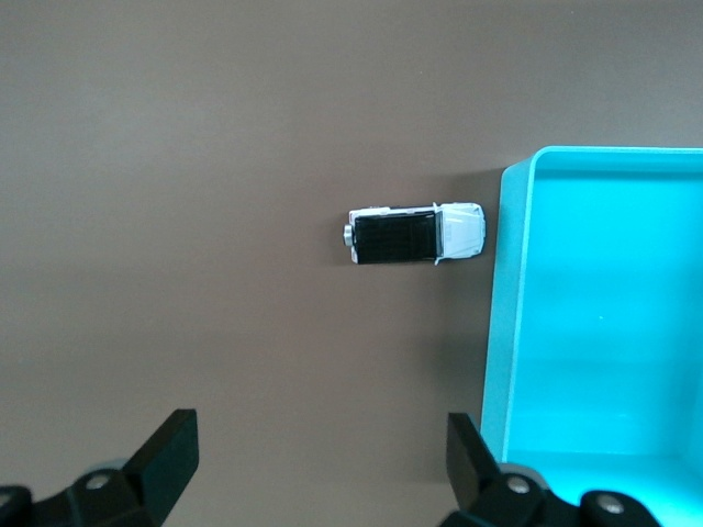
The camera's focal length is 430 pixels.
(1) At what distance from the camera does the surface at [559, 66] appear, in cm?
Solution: 38.6cm.
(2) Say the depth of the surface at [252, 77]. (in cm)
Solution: 39.6cm.
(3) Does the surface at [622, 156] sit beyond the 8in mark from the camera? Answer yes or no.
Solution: Yes.
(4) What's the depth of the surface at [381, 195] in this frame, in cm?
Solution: 41.4cm.
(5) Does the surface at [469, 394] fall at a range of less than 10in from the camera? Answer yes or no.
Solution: No.
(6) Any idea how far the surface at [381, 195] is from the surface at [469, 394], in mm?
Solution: 227mm.
